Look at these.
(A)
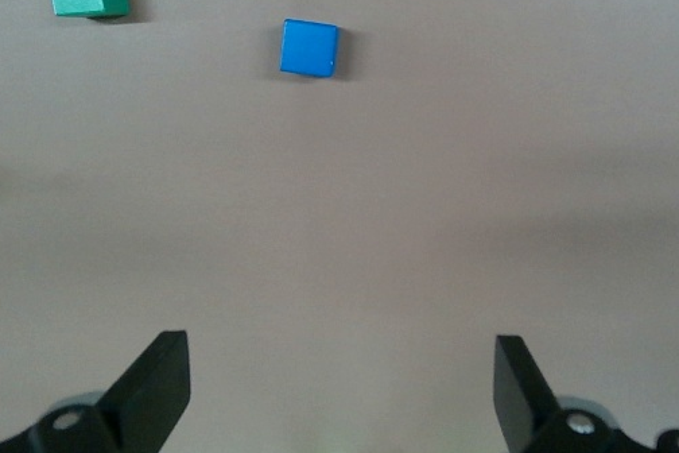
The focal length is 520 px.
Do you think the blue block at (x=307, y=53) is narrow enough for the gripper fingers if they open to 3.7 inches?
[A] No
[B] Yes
B

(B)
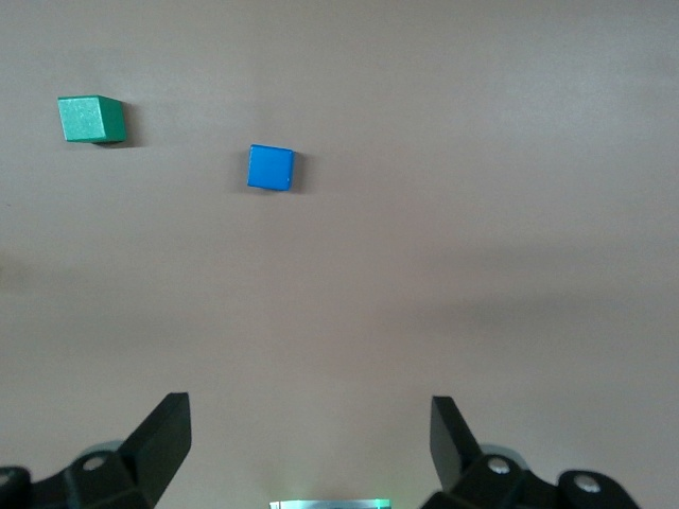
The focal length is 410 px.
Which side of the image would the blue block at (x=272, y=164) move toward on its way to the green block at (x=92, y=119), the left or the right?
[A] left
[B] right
A

